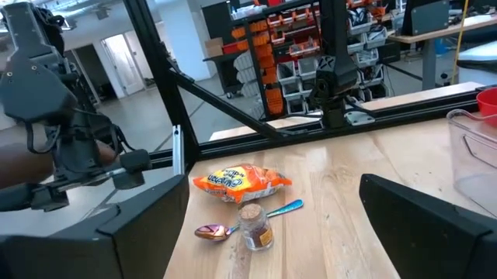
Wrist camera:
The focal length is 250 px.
Taken left-right from the claw, the orange snack packet @ x=244, y=182 is located 0.02 m to the left.
The alignment correction needed for the small cork-topped jar @ x=252, y=217 in the gripper frame is 0.01 m to the left and 0.15 m down.
To grasp the spoon @ x=216, y=232, the jaws have to slide left.
